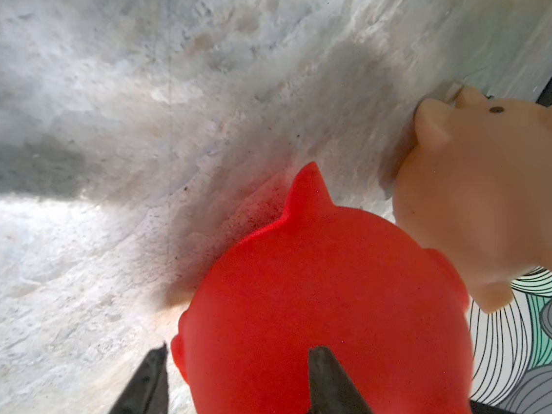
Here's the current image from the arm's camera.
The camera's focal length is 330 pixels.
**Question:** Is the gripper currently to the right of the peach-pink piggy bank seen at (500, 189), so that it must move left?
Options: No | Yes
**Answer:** No

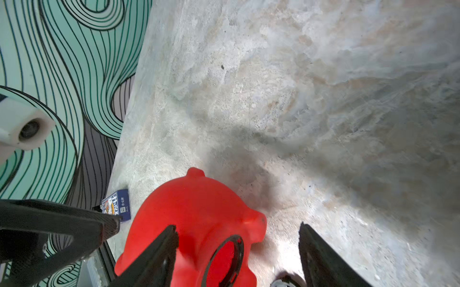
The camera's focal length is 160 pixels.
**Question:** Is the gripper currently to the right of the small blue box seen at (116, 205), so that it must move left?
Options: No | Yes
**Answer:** Yes

